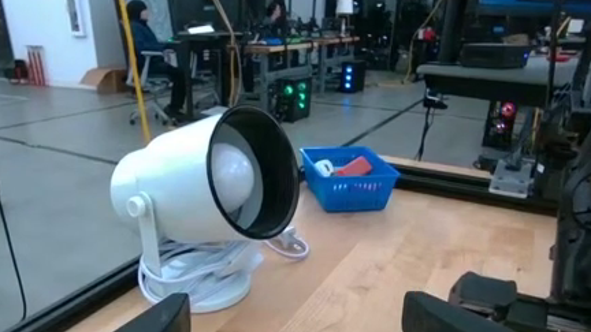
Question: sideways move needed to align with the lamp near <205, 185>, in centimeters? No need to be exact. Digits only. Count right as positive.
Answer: -5

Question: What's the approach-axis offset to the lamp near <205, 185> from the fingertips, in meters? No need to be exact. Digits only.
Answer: 0.22

